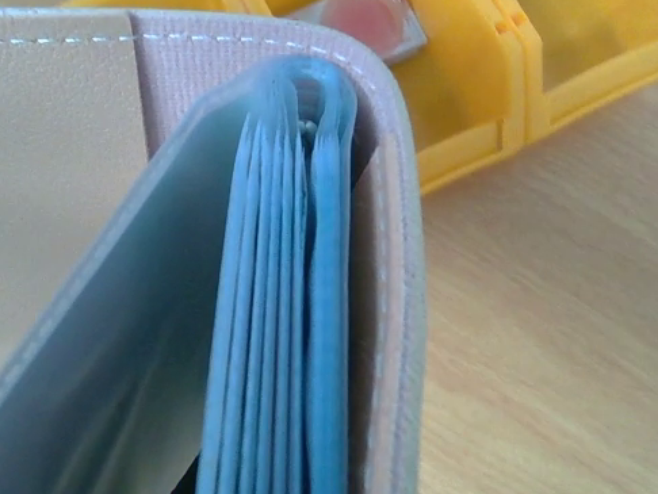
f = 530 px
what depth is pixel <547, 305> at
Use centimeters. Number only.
34.5

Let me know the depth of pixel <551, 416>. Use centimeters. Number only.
33.4

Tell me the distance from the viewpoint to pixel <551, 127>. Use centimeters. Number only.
32.9

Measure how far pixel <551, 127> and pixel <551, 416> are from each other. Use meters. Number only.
0.175

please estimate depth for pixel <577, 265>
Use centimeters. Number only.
35.0

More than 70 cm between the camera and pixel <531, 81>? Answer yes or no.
no

